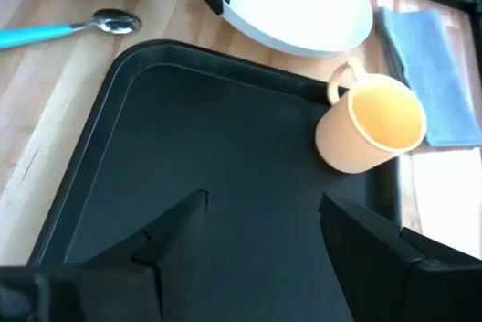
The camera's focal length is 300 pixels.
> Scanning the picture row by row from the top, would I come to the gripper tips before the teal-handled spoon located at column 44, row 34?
No.
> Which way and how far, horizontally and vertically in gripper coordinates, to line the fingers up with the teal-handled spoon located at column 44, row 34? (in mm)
The in-plane displacement from the gripper axis to the teal-handled spoon located at column 44, row 34 amounts to 235 millimeters left and 68 millimeters up.
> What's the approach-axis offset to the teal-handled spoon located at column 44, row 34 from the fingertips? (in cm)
The teal-handled spoon located at column 44, row 34 is 26.3 centimeters ahead.
